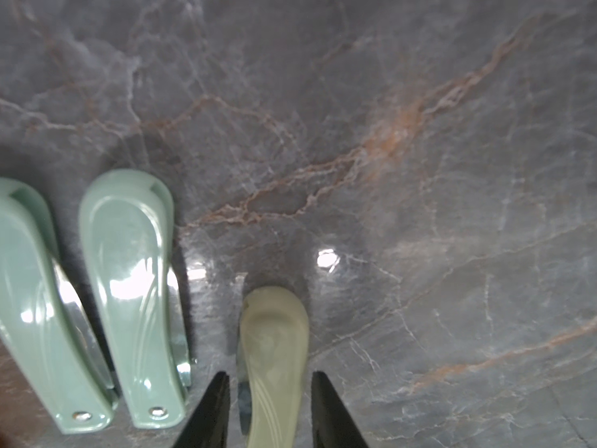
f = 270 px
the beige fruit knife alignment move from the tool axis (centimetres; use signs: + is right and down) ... -0.1, -1.2
